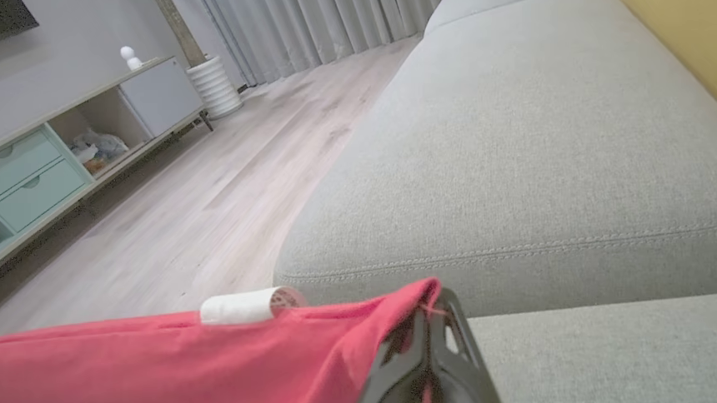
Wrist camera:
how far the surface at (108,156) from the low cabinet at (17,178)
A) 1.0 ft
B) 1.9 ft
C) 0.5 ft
B)

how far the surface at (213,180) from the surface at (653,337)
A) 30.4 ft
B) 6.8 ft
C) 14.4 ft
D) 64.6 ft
B)

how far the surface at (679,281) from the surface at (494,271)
0.5 ft

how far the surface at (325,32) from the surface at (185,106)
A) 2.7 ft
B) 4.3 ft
B)

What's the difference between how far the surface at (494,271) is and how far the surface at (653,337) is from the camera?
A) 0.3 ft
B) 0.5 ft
B)

